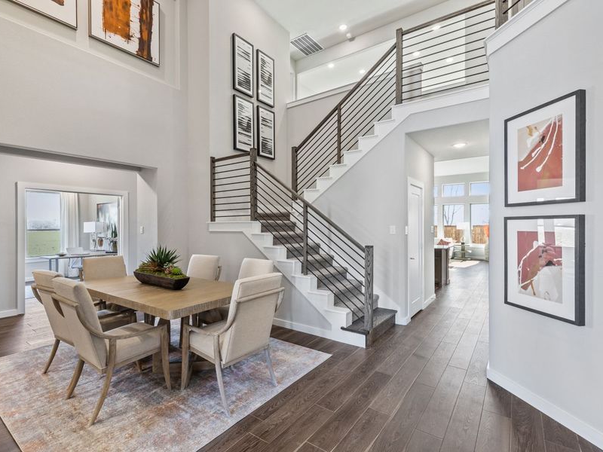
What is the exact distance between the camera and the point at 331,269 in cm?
475

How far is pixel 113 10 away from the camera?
417cm

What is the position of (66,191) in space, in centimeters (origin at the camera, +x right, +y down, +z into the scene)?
(-426, -62, 540)

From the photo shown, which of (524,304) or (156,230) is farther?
(156,230)

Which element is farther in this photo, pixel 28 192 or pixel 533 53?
pixel 28 192

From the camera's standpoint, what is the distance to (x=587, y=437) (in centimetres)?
204

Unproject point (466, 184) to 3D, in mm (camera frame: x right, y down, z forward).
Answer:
(6430, -1643, 12199)

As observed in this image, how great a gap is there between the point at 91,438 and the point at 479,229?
515 inches

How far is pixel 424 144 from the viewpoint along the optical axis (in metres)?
4.85

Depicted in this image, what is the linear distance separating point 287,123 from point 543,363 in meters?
5.69

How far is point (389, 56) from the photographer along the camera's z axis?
471cm

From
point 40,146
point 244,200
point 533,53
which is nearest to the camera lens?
point 533,53

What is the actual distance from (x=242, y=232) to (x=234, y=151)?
1.69 metres

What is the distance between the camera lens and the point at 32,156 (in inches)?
145

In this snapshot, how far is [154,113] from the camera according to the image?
469cm

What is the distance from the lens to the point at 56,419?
6.93ft

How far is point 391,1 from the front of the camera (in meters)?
5.95

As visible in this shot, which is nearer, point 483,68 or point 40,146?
point 40,146

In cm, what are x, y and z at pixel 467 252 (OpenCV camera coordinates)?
(655, 105, 1231)

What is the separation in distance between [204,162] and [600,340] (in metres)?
4.88

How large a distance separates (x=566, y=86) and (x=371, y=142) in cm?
249

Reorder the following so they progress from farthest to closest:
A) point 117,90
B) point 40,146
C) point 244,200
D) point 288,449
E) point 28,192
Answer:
point 28,192 > point 244,200 > point 117,90 > point 40,146 > point 288,449

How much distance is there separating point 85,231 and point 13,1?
5.63m
